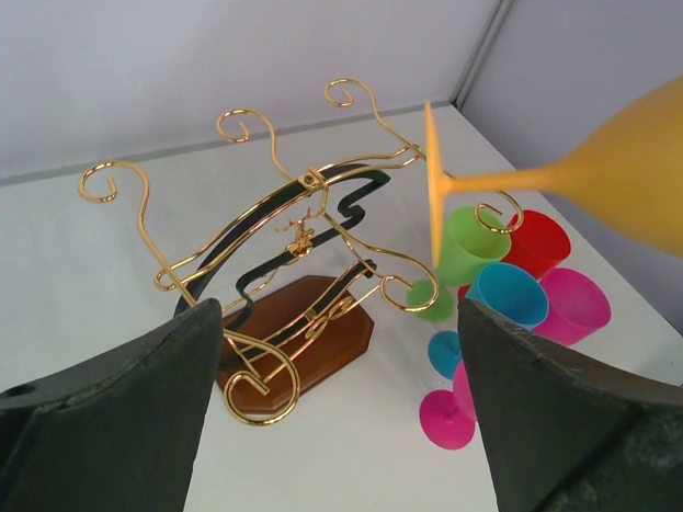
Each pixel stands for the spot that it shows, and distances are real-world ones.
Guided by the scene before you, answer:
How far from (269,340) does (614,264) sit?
69.4cm

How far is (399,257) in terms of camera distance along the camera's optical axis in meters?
0.656

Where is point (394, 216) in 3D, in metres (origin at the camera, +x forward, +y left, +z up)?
(0.742, -0.091, 0.069)

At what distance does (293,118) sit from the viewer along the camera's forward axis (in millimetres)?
837

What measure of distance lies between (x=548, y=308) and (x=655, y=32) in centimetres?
53.8

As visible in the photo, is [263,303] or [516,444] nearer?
[516,444]

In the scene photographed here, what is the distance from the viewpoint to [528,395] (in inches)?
3.68

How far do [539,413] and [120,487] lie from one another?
0.280 ft

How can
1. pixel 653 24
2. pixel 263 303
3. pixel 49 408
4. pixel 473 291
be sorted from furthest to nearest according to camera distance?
pixel 653 24 > pixel 263 303 > pixel 473 291 > pixel 49 408

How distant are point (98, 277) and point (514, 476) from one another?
1.925ft

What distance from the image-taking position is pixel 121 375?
3.32 inches

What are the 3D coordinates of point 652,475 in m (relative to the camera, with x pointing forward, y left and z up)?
(0.059, -0.044, -0.031)

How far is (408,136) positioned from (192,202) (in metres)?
0.466

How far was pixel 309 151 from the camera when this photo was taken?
31.56 inches

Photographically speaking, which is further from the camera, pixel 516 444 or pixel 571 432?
pixel 516 444

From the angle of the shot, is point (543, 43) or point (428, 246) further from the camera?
point (543, 43)

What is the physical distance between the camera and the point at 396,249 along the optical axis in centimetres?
69.8

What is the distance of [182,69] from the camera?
0.647 m

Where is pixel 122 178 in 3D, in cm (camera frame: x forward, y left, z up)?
(67.3, 34.6, 12.3)

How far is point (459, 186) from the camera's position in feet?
0.653

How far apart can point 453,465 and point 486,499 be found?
0.051m

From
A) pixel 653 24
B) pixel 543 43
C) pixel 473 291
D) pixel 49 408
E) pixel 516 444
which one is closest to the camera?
pixel 49 408

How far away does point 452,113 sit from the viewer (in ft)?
3.220
